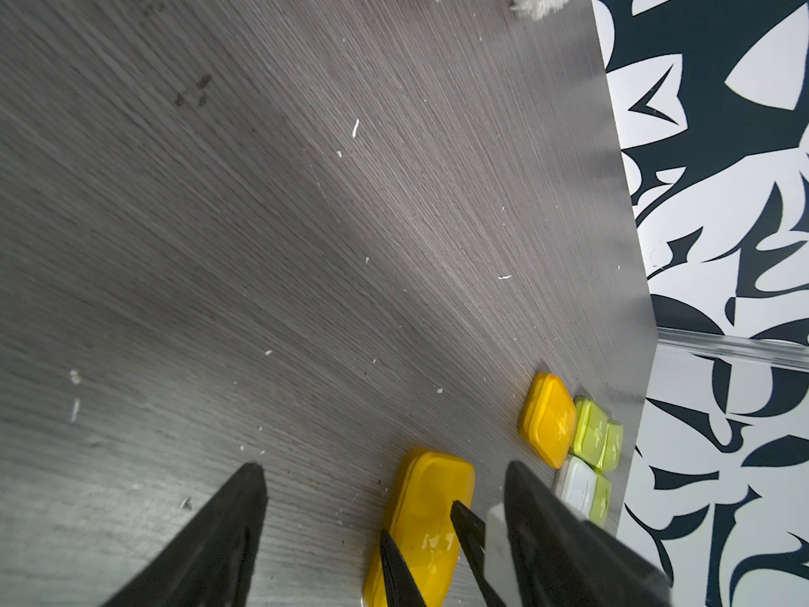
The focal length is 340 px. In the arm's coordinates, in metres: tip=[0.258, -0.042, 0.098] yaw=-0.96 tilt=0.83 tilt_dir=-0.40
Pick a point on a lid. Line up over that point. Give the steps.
Lid: at (547, 422)
Spot straight below the gripper: (254, 402)
Gap right in the picture: about 0.289 m
Gap up in the picture: about -0.089 m
Picture right, in the arm's axes = (cos(yaw), sin(yaw)) = (cos(-0.96), sin(-0.96)) = (0.574, -0.819)
Picture up, in the arm's axes = (-sin(yaw), cos(yaw)) = (0.819, 0.574)
Move = gap right * picture right + gap up * picture up = 0.289 * (0.574, -0.819) + (-0.089) * (0.819, 0.574) = (0.093, -0.288) m
Target = tip + move = (0.258, -0.042) + (0.093, -0.288) = (0.351, -0.330) m
Distance to move = sqrt(0.093^2 + (-0.288)^2) = 0.303 m
Lined up before the move (within 0.02 m)? 0.303 >= 0.02, so no
